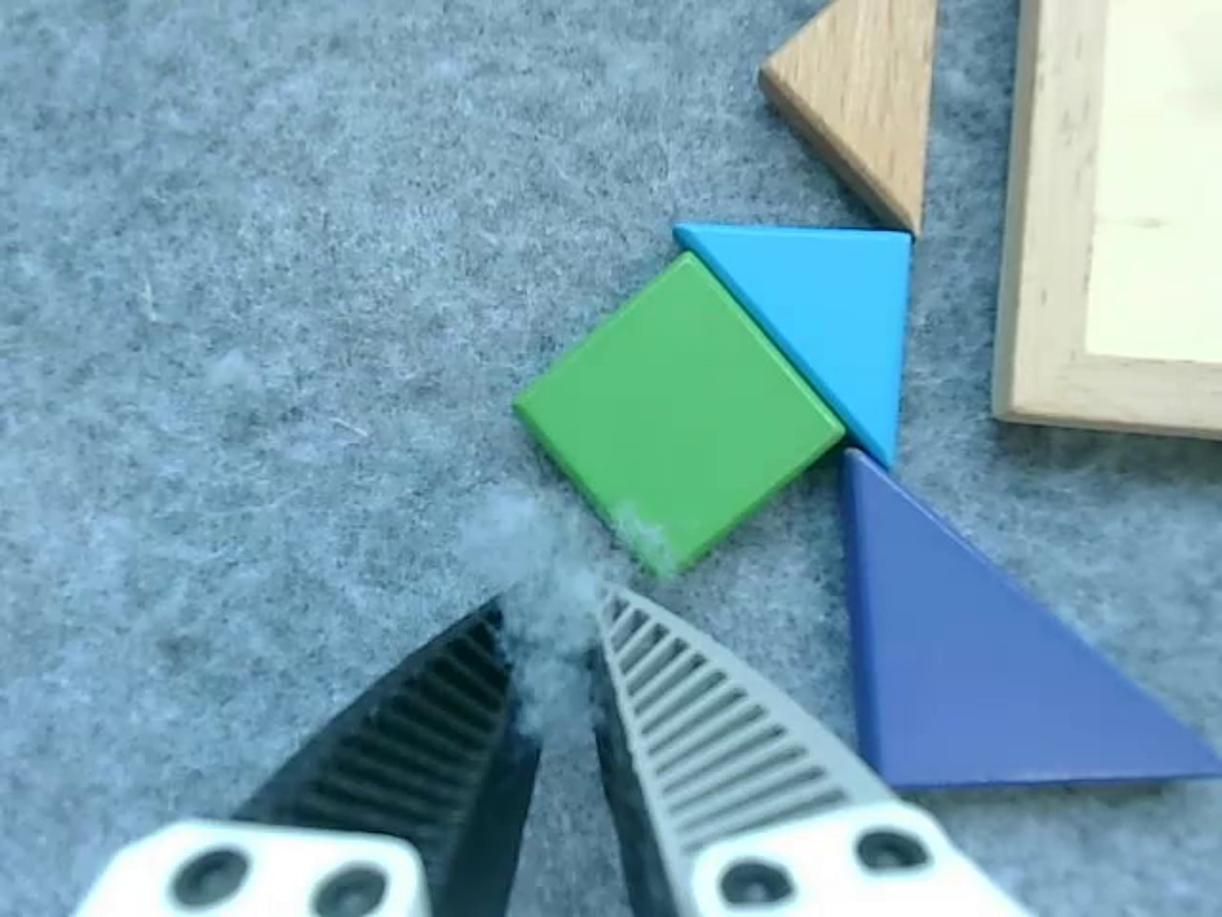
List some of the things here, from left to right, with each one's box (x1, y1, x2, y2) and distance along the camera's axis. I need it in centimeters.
- green square block: [516, 254, 844, 573]; 12.1 cm
- dark blue triangle block: [674, 224, 911, 466]; 12.1 cm
- brown wooden triangle block: [760, 0, 938, 235]; 12.2 cm
- dark blue triangle block: [844, 449, 1222, 789]; 11.5 cm

